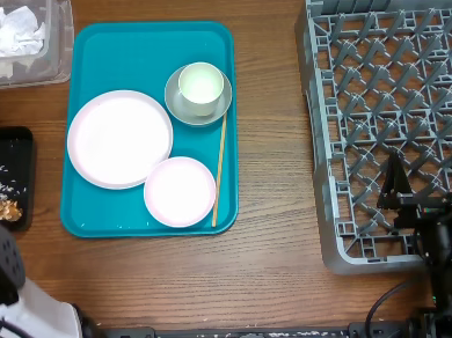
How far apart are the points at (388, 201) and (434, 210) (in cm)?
5.6
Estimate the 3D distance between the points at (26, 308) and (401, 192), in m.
0.47
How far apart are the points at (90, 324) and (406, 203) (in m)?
0.45
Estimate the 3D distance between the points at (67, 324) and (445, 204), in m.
0.50
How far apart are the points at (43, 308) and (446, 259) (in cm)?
49.3
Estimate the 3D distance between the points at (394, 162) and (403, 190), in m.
0.05
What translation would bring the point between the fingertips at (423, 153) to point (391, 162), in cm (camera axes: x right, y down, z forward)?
-5.0, 1.2, -1.3
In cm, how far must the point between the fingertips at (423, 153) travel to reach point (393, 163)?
5.6
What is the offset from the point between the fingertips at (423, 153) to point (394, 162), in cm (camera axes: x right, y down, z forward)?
-5.0, 1.2, -2.6
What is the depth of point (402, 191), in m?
0.69
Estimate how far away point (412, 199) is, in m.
0.68
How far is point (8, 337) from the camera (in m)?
0.56
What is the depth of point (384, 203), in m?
0.72
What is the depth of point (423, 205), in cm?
68.1
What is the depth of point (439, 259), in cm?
67.0
